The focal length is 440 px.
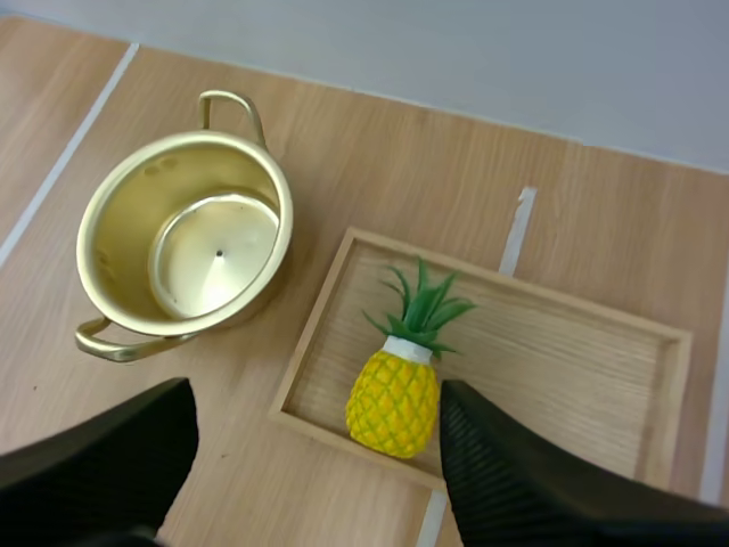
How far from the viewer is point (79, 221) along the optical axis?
1.398 ft

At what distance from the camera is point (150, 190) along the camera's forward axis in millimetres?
365

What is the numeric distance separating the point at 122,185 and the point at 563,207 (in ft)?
1.180

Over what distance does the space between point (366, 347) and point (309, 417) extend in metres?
0.068

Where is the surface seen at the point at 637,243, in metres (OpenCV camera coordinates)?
(0.218, -0.028, 0.354)

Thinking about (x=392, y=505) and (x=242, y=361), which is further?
(x=242, y=361)

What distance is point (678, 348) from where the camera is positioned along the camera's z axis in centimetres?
30.4

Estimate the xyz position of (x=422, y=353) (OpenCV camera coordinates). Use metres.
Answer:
(0.036, 0.050, 0.289)

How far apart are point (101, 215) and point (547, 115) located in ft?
1.223

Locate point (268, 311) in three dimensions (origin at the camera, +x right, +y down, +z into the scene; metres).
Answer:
(-0.083, 0.028, 0.371)

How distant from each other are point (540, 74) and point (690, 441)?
11.29 inches

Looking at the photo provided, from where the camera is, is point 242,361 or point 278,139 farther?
point 278,139

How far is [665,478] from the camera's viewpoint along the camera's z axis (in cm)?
28.0

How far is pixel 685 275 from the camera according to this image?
34.1cm

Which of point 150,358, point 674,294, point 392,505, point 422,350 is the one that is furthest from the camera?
point 150,358

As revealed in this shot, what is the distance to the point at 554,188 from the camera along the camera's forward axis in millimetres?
379

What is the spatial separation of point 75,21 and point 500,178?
507mm

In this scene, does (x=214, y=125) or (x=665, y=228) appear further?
(x=214, y=125)

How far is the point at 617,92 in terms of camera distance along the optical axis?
32.7cm

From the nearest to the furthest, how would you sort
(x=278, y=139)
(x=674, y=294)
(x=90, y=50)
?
(x=674, y=294) < (x=278, y=139) < (x=90, y=50)

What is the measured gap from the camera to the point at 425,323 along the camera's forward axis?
0.968 ft

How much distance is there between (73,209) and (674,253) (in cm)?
54.3

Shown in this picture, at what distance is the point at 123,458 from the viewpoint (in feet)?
0.275
